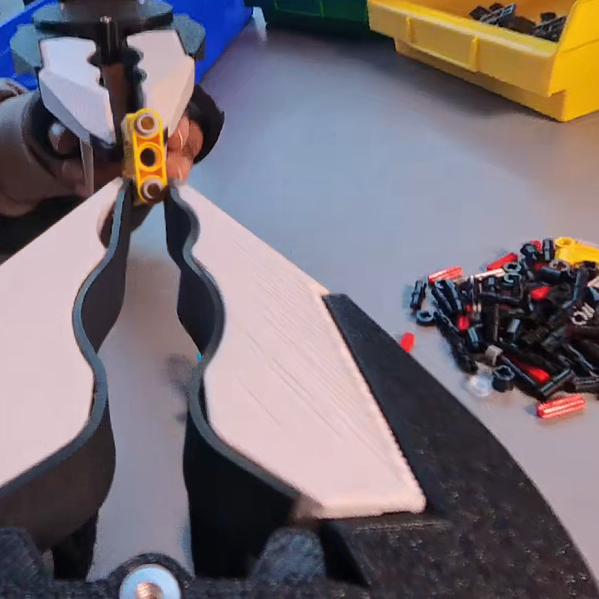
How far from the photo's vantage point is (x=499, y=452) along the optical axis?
0.081 meters

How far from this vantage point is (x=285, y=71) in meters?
0.527

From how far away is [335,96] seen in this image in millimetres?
469

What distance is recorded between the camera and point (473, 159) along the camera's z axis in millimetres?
369

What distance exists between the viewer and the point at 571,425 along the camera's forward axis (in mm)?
235

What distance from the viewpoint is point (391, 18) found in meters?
0.458

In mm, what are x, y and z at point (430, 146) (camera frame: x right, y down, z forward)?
(80, -104, 389)

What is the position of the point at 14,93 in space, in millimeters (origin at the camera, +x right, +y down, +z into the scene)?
(-191, -139, 326)

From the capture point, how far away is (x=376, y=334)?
0.311 feet

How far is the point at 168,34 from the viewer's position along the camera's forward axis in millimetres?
241

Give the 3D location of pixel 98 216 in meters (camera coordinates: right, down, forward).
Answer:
(-0.042, -0.018, 0.109)

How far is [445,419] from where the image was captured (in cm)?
8.4
